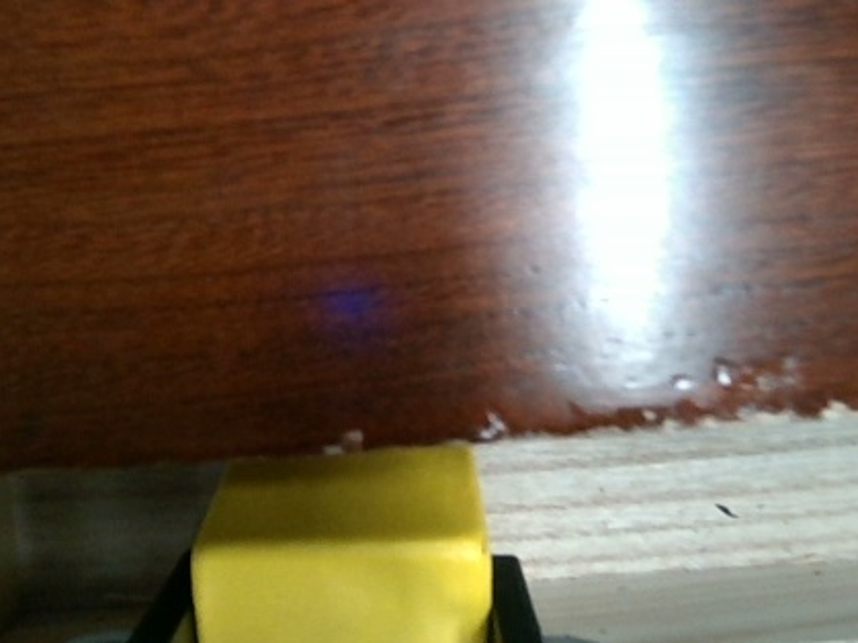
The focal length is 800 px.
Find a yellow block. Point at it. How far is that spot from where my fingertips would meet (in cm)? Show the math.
Where the fingertips would meet: at (356, 598), depth ≈ 16.4 cm
Yellow block: at (342, 568), depth ≈ 12.9 cm
Ahead = object depth - fingertip depth = 12.9 - 16.4 = -3.5 cm
Right of the fingertips ≈ 0.0 cm
Down from the fingertips ≈ -1.8 cm
Straight-line distance = sqrt(ahead^2 + right^2 + down^2) = sqrt((-3.5)^2 + 0.0^2 + (-1.8)^2) = 3.9 cm
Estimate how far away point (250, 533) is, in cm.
13.1
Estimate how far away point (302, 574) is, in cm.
12.9
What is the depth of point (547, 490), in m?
0.203
